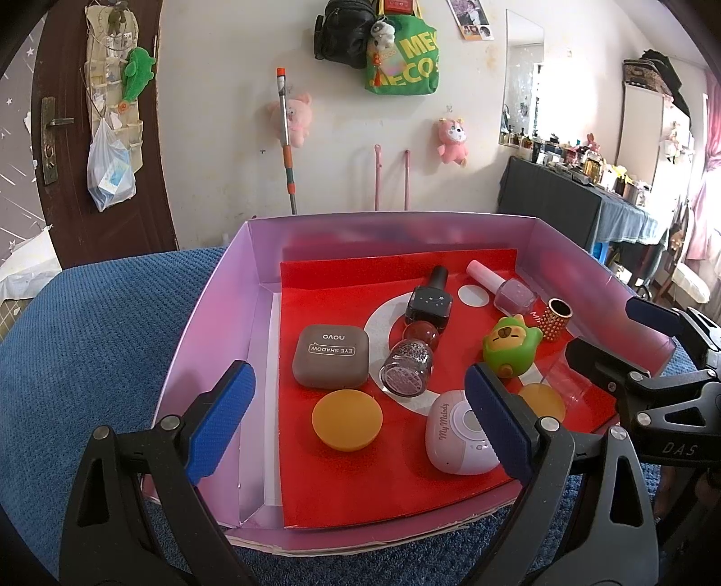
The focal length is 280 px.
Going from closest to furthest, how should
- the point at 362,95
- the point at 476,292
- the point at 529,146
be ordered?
the point at 476,292 → the point at 362,95 → the point at 529,146

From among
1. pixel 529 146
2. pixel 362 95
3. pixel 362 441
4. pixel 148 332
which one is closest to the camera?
pixel 362 441

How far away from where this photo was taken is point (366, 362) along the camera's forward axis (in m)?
0.173

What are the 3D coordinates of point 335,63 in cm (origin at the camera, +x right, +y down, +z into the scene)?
(-9.6, -97.9, 92.0)

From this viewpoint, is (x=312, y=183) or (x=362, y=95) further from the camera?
(x=312, y=183)

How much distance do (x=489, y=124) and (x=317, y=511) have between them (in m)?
1.623

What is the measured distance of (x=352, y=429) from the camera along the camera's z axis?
131mm

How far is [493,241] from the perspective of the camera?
0.272 metres

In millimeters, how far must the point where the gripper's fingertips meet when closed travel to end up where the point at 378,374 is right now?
57

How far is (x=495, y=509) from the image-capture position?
7.9 cm

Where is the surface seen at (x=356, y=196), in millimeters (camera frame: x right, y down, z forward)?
(-6, -448, 1311)

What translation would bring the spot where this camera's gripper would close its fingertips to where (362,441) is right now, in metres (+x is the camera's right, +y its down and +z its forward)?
(0.002, 0.043, -0.005)

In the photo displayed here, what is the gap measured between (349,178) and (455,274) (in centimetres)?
111.2

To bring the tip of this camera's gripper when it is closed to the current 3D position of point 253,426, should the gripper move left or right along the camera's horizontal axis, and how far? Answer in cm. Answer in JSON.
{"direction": "left", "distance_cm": 6.2}

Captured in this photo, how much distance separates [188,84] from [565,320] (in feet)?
4.879

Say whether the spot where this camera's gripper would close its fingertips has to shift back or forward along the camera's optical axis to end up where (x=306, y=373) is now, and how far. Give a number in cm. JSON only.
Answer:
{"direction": "forward", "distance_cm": 3.4}

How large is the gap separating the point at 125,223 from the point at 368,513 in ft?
3.894

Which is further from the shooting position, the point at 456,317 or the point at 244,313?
the point at 456,317

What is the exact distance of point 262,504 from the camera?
104 millimetres

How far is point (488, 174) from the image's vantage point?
1.341 m

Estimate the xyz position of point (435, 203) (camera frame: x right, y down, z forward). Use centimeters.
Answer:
(41.5, -44.6, 139.4)

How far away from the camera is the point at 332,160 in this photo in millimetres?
1191

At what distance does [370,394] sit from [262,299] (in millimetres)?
134

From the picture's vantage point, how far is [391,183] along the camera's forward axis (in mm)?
1300

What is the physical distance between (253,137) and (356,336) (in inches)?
48.26

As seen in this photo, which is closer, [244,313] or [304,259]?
[244,313]

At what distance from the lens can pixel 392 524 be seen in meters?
0.097
